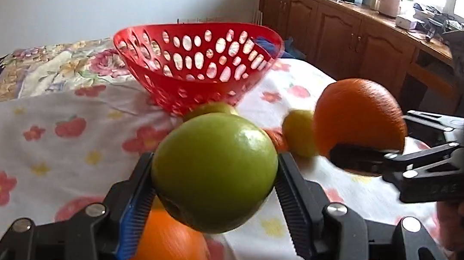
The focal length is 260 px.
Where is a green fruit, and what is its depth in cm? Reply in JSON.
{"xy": [214, 169], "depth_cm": 8.8}
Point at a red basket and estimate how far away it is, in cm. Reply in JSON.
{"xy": [188, 66], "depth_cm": 48.4}
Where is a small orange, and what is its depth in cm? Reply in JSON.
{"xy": [360, 113], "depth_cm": 17.3}
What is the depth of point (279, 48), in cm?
36.5
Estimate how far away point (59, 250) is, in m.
0.059
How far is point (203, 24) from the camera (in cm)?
48.3
